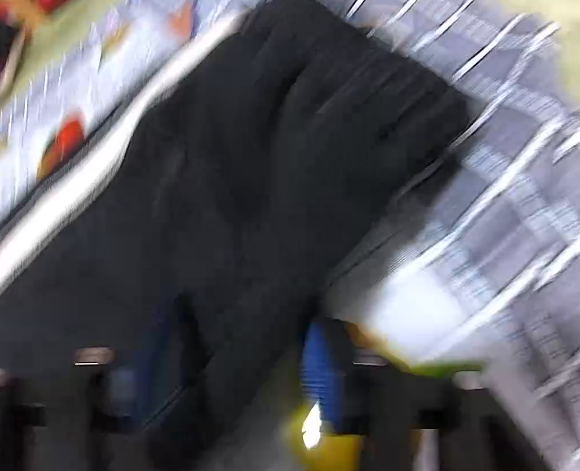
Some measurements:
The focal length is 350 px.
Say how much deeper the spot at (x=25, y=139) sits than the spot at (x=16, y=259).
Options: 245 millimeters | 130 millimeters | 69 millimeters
130 millimeters
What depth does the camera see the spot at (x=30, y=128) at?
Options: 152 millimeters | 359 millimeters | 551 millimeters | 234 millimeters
359 millimeters
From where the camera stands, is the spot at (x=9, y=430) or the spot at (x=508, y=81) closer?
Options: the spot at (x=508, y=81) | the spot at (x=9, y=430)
the spot at (x=9, y=430)
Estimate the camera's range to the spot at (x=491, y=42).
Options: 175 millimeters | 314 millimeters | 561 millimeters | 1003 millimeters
175 millimeters
